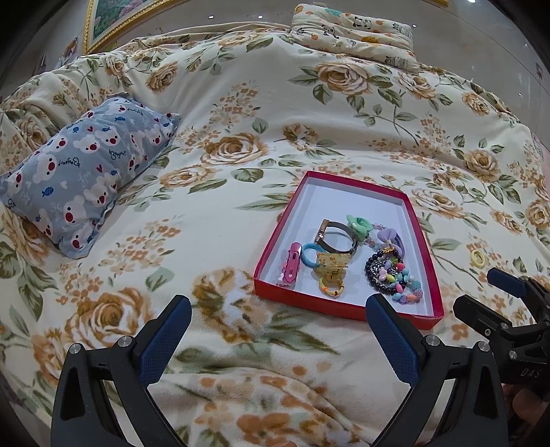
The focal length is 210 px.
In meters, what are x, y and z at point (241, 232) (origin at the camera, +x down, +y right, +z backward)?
(-0.004, -0.054, -0.303)

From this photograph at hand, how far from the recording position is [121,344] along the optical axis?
0.06m

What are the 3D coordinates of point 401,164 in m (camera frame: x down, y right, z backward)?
(-0.202, 0.348, -0.501)

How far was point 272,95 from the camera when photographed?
50.9 centimetres

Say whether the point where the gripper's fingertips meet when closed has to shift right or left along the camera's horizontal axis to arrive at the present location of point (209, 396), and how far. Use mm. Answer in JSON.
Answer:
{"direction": "left", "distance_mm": 57}

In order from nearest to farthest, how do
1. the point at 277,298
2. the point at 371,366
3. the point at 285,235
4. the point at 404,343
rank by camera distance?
the point at 404,343, the point at 371,366, the point at 277,298, the point at 285,235

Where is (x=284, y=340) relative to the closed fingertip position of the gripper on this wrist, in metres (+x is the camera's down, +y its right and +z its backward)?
(0.070, 0.006, -0.063)

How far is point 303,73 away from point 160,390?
2.368ft

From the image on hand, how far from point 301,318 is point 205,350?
0.355 feet

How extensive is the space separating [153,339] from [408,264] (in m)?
0.30

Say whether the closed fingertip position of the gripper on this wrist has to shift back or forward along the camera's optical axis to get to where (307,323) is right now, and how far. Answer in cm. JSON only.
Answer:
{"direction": "forward", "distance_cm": 7.2}

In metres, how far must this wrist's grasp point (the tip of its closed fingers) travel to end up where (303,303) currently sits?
0.08

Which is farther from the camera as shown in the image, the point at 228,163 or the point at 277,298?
the point at 228,163

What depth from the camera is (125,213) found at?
15.50 inches

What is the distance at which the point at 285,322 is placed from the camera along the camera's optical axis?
0.21 meters

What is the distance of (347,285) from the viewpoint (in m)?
0.23

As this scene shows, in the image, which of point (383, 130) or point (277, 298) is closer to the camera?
point (277, 298)

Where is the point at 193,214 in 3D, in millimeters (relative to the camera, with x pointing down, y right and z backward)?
(-38, -155, -362)

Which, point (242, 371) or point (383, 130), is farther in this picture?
point (383, 130)

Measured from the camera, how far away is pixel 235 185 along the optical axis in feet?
1.48

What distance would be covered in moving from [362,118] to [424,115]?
0.763ft

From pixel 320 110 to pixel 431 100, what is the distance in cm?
40.1

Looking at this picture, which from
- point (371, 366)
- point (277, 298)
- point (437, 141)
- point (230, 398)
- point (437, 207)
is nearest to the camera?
point (230, 398)

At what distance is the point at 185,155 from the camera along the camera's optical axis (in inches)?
21.77

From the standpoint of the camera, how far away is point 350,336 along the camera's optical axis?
7.34 inches

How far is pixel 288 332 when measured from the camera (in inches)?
7.86

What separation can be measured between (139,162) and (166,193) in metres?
0.18
